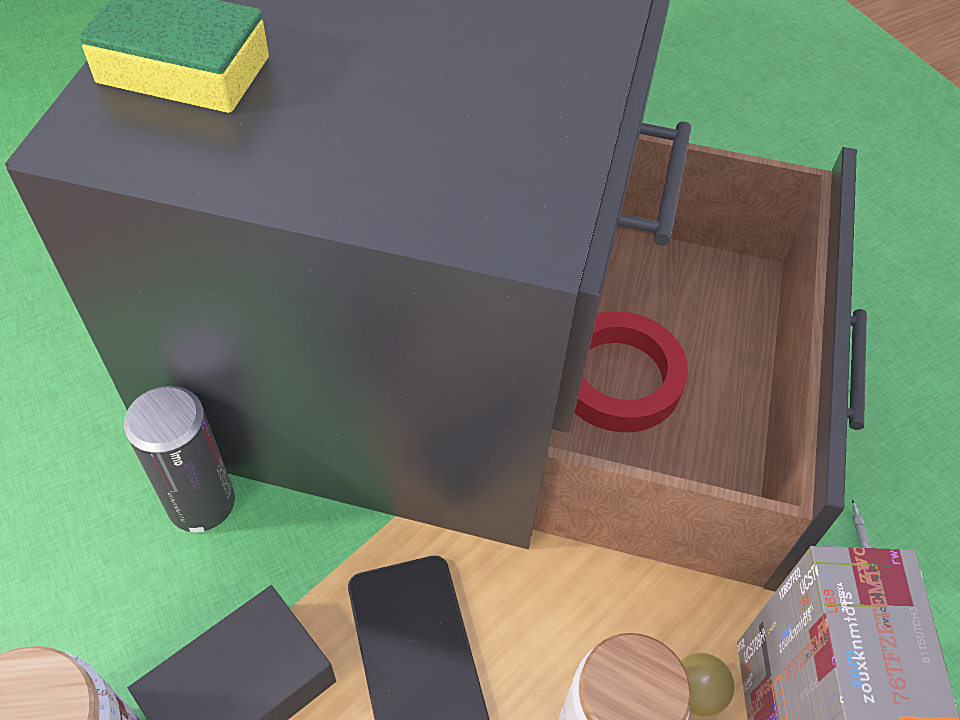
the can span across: 0.052 m
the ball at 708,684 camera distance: 0.646 m
